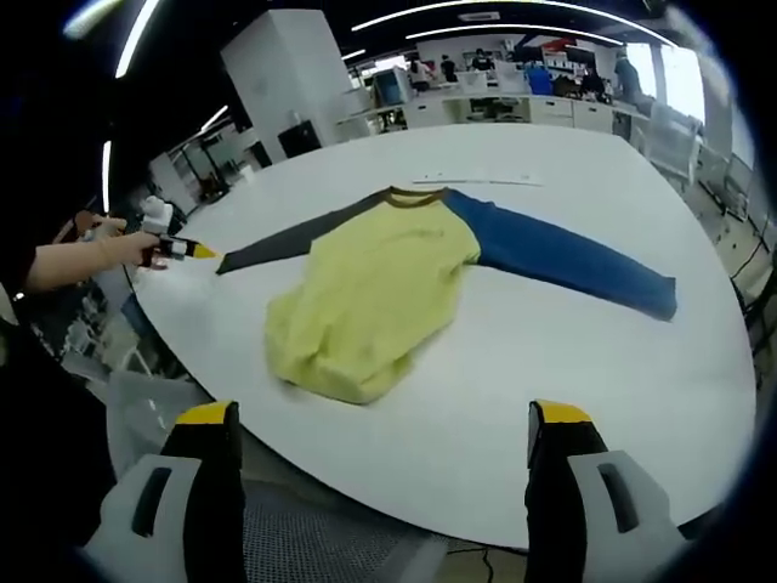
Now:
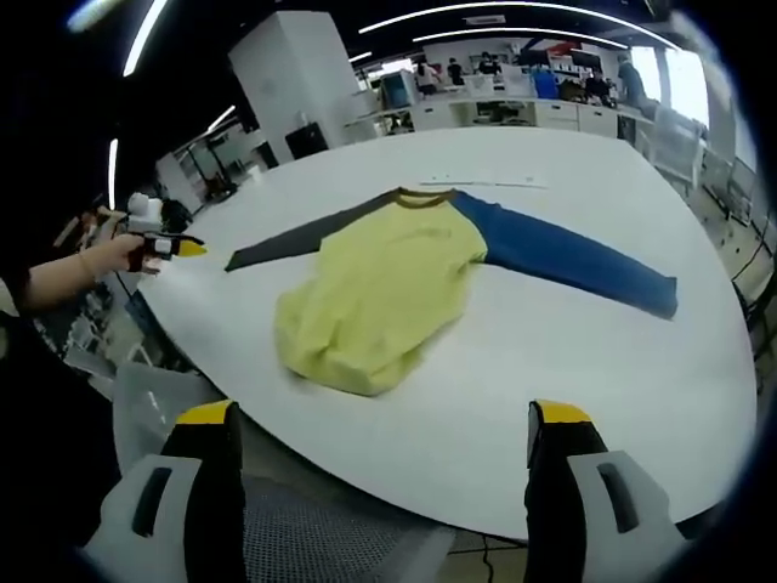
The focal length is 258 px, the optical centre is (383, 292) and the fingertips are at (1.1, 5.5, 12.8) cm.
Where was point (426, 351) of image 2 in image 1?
[417, 357]
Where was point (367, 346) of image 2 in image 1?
[356, 353]
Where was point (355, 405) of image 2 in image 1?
[346, 412]
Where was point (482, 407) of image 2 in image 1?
[476, 413]
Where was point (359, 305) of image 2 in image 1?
[349, 309]
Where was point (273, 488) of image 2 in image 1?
[268, 495]
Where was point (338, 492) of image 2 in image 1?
[331, 501]
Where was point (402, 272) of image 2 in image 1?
[393, 275]
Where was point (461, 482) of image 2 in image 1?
[457, 489]
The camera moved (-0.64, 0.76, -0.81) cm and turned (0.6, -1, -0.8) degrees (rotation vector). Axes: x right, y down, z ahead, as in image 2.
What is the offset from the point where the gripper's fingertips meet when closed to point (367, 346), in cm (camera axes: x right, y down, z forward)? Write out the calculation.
Match in image 1: (356, 353)
Lens distortion: small
Without the rotation = (356, 353) rotated by (-0.6, 1, 0.8) degrees = (360, 355)
Parallax in y = 355 - 346 = 9 px, too small to triangulate
Depth: about 28.4 cm
Right of the camera = (x - centre x) * depth / focal length = (367 - 383) * 28.4 / 258 = -1.8 cm
Down from the camera = (y - centre y) * depth / focal length = (346 - 292) * 28.4 / 258 = 5.9 cm
Offset = (right, down, depth) - fingertips = (-1.8, 5.9, 28.4) - (1.1, 5.5, 12.8) = (-2.9, 0.4, 15.6) cm
Between the fingers? no
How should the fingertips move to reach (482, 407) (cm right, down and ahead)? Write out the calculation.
Match in image 1: (476, 413)
Lens distortion: too large to triangulate
Depth: about 20.8 cm
Right of the camera: about 9.1 cm
Down from the camera: about 10.6 cm
Offset = (right, down, depth) - fingertips = (9.1, 10.6, 20.8) - (1.1, 5.5, 12.8) = (8.0, 5.1, 8.0) cm
Between the fingers? no
